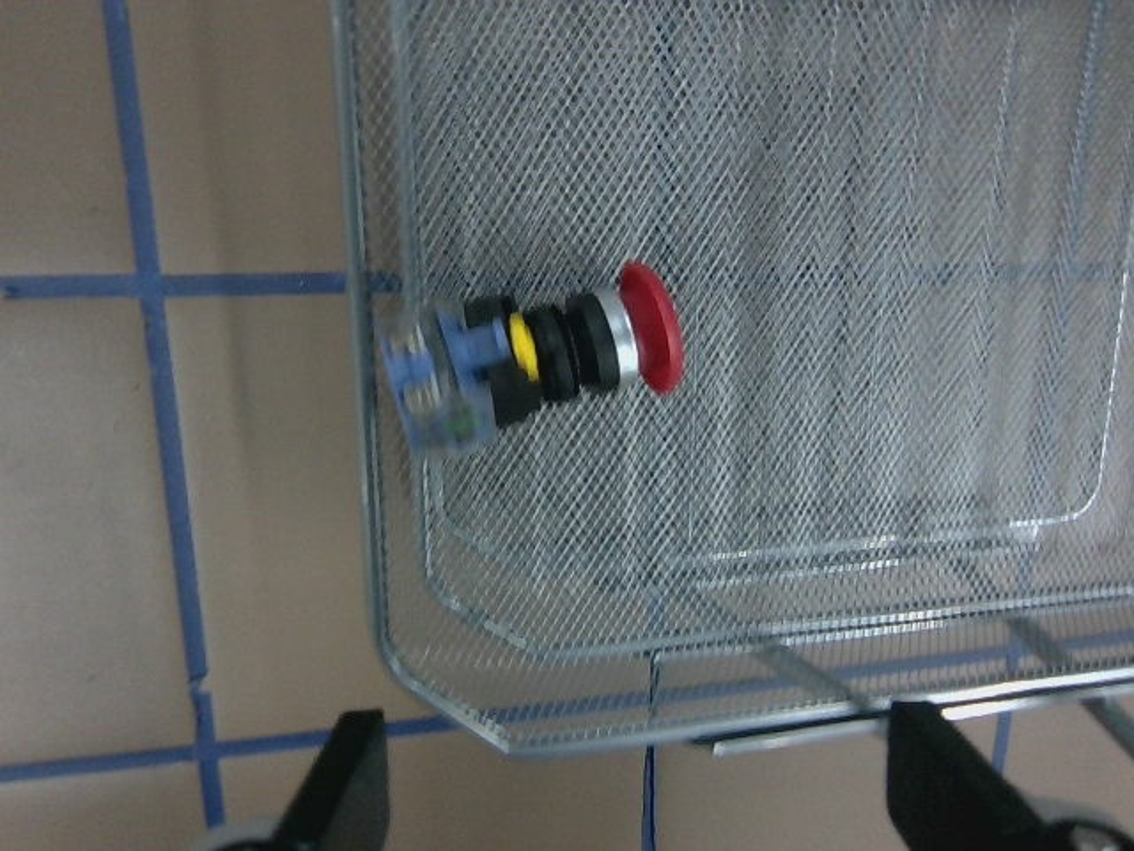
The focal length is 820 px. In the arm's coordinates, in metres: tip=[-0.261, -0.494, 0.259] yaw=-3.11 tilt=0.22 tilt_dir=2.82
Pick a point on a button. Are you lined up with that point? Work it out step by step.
Button: pixel (534, 366)
Where the gripper would land: (493, 459)
Offset right in the picture ≈ 0.014 m
Offset up in the picture ≈ 0.049 m
Picture right, in the arm's axes = (cos(yaw), sin(yaw)) = (cos(-3.11), sin(-3.11)) = (-1.000, -0.032)
Picture up, in the arm's axes = (-sin(yaw), cos(yaw)) = (0.032, -1.000)
Move = offset right × picture right + offset up × picture up = 0.014 × (-1.000, -0.032) + 0.049 × (0.032, -1.000) = (-0.012, -0.049) m
Goal = tip + move = (-0.261, -0.494) + (-0.012, -0.049) = (-0.273, -0.543) m
Distance to move = √((-0.012)² + (-0.049)²) = 0.050 m
Lined up (within 0.02 m)? 0.050 ≥ 0.02, so no
